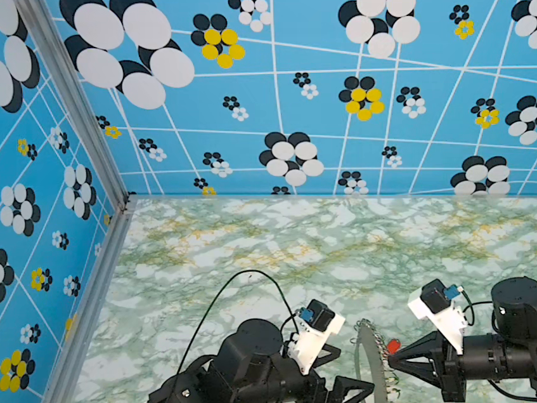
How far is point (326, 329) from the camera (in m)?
0.62
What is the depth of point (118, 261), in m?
1.10
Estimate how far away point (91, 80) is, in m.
1.00
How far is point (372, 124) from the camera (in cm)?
109.1
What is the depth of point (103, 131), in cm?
110.5
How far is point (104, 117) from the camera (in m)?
1.08
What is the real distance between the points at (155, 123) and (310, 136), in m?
0.36
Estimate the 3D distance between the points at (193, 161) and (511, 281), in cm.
86.0
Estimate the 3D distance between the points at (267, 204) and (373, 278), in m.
0.35
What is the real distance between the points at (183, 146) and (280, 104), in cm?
26.9
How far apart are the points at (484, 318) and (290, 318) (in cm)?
56.1
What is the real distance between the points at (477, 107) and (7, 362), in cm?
108.4
